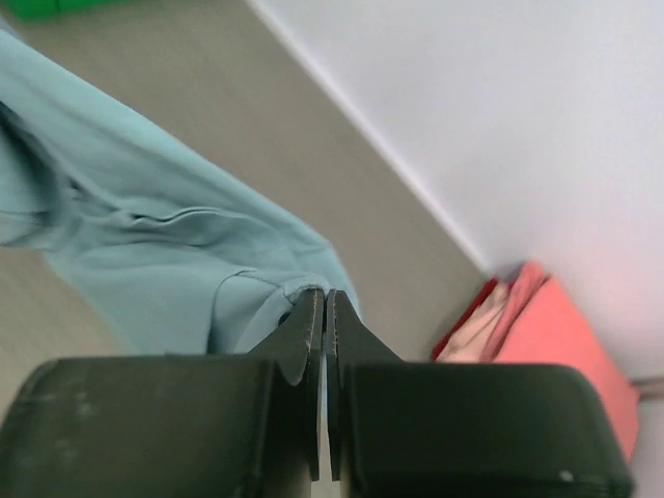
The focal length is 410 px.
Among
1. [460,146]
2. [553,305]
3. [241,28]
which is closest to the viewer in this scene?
[553,305]

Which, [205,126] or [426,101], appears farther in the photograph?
[426,101]

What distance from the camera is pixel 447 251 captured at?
678mm

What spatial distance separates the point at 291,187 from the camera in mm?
597

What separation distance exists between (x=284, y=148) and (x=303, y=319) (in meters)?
0.543

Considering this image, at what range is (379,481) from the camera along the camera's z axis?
30 mm

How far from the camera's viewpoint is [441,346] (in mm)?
589

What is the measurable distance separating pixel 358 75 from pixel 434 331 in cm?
43.0

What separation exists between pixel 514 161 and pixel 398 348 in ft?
1.032

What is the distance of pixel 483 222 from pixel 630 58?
29.4 cm

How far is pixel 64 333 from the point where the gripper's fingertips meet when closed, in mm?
382

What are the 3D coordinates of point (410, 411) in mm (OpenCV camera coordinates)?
(6, 13, 32)

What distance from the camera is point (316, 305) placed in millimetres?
121

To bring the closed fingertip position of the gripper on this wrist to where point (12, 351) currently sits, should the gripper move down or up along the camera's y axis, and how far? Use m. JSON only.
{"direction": "down", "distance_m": 0.081}

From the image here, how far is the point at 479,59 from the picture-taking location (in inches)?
21.12

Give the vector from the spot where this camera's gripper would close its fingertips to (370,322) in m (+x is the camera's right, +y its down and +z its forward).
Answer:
(0.055, 0.084, 0.416)

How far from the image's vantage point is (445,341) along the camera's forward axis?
0.600 meters

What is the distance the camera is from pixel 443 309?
2.056 feet

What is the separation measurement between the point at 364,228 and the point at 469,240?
0.668ft

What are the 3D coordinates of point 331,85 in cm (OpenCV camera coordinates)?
(-0.4, -28.6, 71.2)

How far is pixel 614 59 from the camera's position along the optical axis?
0.446 m

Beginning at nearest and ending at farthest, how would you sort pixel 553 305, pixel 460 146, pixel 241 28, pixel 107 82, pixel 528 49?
pixel 528 49, pixel 107 82, pixel 553 305, pixel 460 146, pixel 241 28

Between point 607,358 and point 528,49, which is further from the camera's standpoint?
point 607,358

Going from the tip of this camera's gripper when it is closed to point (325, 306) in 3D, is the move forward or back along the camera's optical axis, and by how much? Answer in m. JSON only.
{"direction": "back", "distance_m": 0.028}

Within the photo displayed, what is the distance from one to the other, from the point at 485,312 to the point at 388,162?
0.971ft

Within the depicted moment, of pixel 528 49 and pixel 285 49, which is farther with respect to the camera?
pixel 285 49

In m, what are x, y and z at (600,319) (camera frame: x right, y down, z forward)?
(0.416, 0.110, 0.628)
